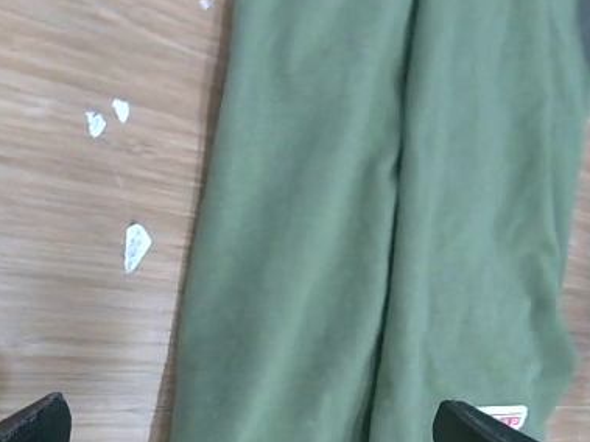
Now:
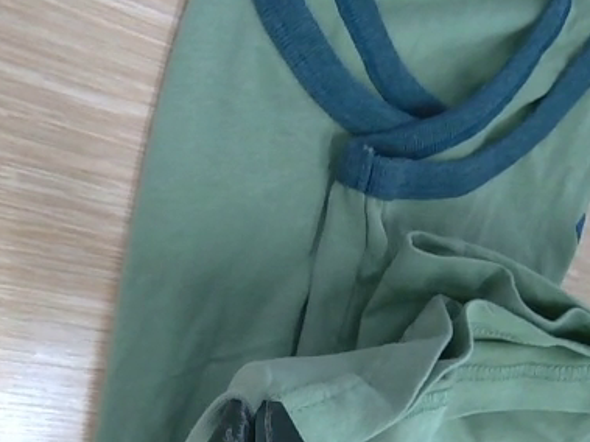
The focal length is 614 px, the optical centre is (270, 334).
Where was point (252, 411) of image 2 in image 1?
on the gripper
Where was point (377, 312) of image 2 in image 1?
out of view
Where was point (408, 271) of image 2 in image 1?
out of view
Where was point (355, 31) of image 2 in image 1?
out of view
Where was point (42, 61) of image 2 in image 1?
out of view
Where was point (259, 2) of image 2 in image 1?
out of view
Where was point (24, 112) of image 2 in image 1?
out of view
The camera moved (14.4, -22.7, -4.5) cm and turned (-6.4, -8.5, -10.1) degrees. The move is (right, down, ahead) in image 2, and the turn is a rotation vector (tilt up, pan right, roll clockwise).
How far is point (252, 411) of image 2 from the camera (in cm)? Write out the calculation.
In image 1: it moves with the camera, so can't triangulate
Depth ≈ 13.6 cm
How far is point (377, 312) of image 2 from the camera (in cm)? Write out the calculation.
In image 1: out of view, so can't triangulate
Depth ≈ 25.6 cm
